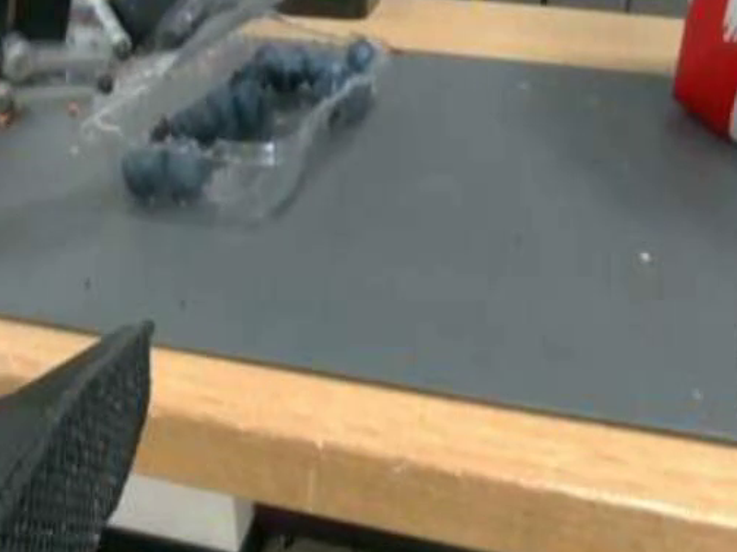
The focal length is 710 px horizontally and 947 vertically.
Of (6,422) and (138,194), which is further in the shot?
(138,194)

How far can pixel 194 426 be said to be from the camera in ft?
0.731

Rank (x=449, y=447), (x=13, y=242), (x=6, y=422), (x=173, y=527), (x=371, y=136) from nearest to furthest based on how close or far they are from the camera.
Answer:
(x=6, y=422), (x=449, y=447), (x=13, y=242), (x=371, y=136), (x=173, y=527)

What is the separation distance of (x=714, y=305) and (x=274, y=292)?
6.85 inches

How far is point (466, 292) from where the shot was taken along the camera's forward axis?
0.283m

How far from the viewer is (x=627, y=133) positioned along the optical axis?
0.440 m

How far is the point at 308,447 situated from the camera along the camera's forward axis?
21.4 centimetres

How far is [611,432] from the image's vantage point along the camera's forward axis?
0.217 meters

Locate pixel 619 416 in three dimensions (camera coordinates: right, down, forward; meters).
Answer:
(0.080, 0.034, 0.223)

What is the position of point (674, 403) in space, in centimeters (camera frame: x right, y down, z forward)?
(10.0, 3.2, 22.8)

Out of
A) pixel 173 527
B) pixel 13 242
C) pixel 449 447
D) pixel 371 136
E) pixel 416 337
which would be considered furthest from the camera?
pixel 173 527

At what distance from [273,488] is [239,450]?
14 millimetres

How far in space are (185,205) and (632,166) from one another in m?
0.241

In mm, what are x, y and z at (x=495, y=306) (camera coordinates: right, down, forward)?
(50, 10, 275)

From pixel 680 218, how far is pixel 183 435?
9.79 inches

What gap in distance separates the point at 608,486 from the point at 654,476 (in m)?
0.015

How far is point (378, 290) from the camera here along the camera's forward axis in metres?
0.282

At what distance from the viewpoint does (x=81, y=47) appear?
0.297 meters

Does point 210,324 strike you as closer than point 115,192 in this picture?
Yes

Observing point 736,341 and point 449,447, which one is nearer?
point 449,447

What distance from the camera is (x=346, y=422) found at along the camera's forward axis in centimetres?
21.9

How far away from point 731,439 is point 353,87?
0.282 m

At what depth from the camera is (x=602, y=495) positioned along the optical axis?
0.197 meters
